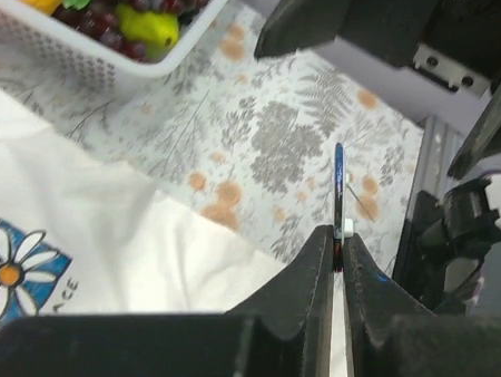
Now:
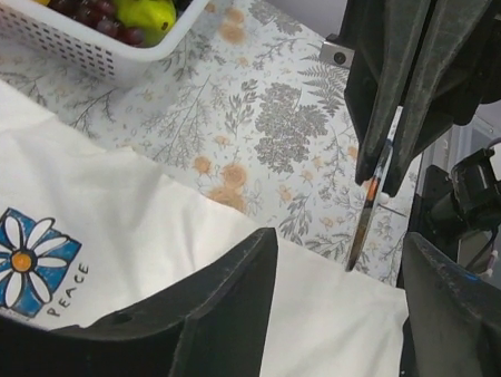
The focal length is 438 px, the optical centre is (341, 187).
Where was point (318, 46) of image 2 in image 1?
[317, 67]
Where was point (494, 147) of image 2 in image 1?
[491, 177]
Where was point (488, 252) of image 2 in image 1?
[474, 279]
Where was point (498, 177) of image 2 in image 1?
[491, 207]
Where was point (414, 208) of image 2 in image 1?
[404, 232]
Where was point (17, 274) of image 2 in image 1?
[3, 288]
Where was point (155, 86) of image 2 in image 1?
[153, 99]
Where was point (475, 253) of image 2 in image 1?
[462, 280]
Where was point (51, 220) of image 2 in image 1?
[42, 233]
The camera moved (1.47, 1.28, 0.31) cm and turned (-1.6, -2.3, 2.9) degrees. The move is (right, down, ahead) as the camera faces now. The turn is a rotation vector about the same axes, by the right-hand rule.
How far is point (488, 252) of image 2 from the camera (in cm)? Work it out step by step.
Match in image 1: (474, 279)
Lens distortion: small
Without the rotation = (474, 279) rotated by (1.6, 2.3, -2.9) degrees = (497, 260)
Parallax in x = 497 - 488 = 9 px, too small to triangulate
Estimated depth: about 63.7 cm
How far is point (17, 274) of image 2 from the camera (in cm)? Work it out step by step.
Match in image 1: (3, 288)
Lens distortion: too large to triangulate
Estimated depth: about 37.2 cm
